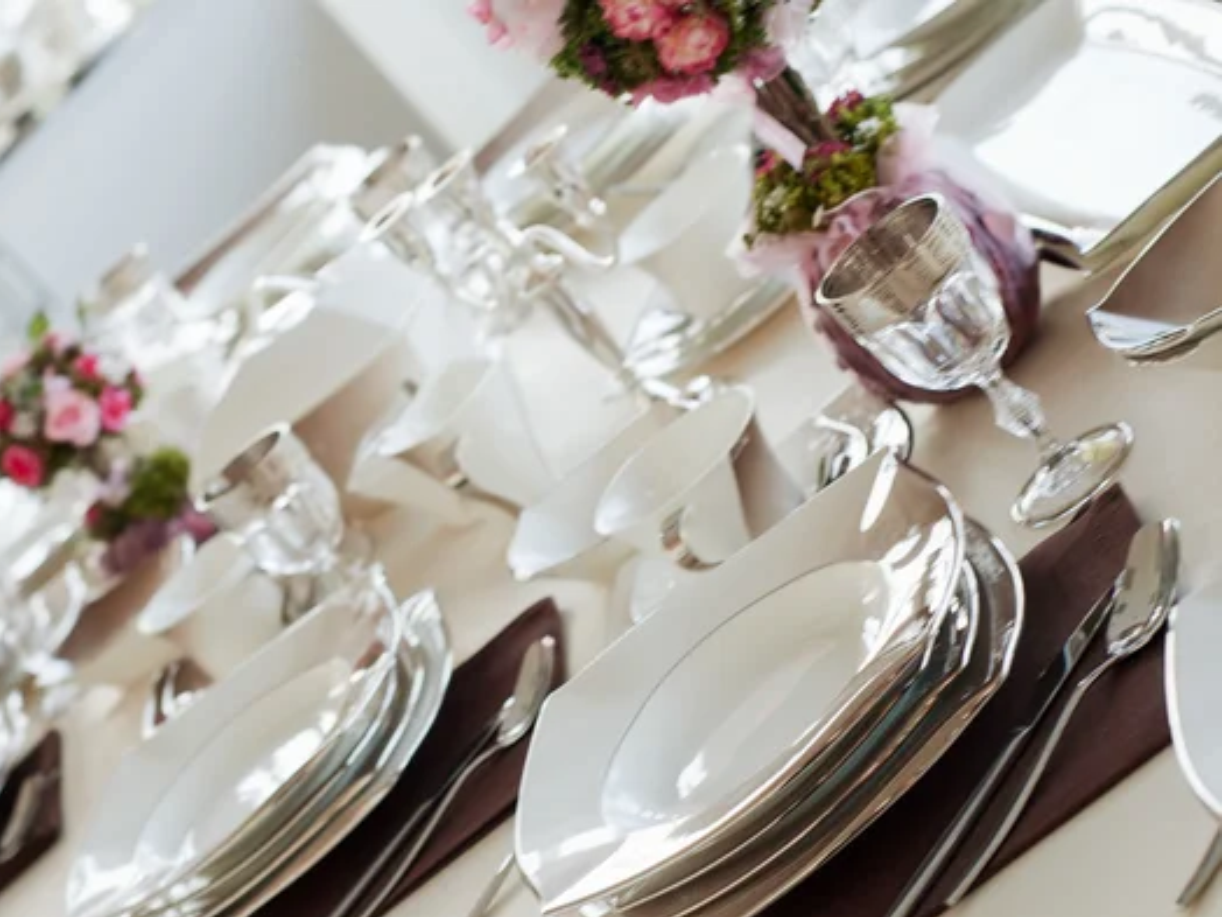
[INFO] closest to lens, the silver-rimmed plate at pixel [735, 733] or the stacked white plate at pixel [257, 778]: The silver-rimmed plate
[INFO] the silver spoon at pixel [1122, 640] longest visible dimension: 18 centimeters
[INFO] measured depth of the silver knife at pixel [999, 768]: 89 centimeters
[INFO] camera-to-silver spoon at pixel [1122, 640] distance: 89 centimeters
[INFO] direct distance the stacked white plate at pixel [257, 778]–the silver-rimmed plate at pixel [735, 733]: 39 centimeters
[INFO] real distance the silver knife at pixel [999, 768] to the silver spoon at pixel [1122, 640]: 7 centimeters
